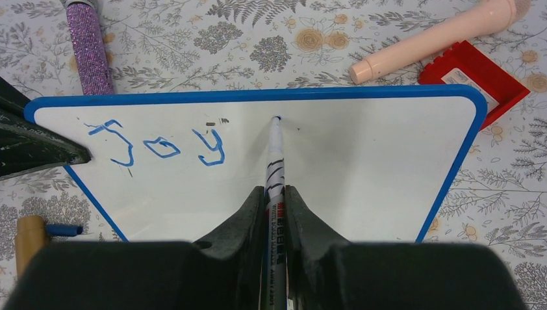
measured depth of pixel [531, 157] (centimetres) = 32.6
the marker at [275, 152] distance from lens (centimetres) = 15.4
depth at pixel [458, 164] (centimetres) = 19.6
pixel [95, 143] vs pixel [247, 45] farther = pixel [247, 45]
farthest of pixel [60, 97] and pixel [167, 15] = pixel [167, 15]
pixel [527, 24] range from camera (centimetres) = 37.8
